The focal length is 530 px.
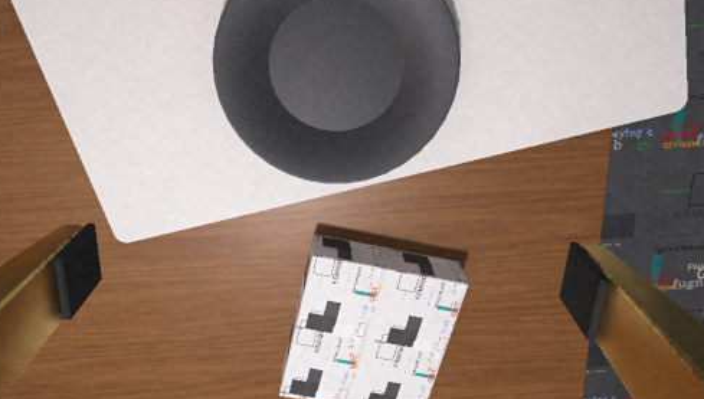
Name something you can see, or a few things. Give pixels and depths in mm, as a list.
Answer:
- box [370, 326]: 447 mm
- plate [336, 59]: 384 mm

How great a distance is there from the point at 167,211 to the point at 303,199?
4.38 inches

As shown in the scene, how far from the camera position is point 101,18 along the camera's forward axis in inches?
14.45

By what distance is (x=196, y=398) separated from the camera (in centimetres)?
51.6

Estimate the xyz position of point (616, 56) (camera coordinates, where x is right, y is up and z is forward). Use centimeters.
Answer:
(19.8, 10.8, 39.7)

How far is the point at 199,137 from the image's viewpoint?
40.8cm

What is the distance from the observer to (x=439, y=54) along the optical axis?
1.234 ft

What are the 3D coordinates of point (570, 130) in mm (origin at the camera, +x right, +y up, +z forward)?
(171, 56, 420)

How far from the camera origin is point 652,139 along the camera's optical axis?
3.695 ft

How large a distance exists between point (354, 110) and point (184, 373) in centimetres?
29.5

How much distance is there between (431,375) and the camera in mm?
470

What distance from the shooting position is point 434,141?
1.374 ft

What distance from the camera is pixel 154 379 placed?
1.656 feet
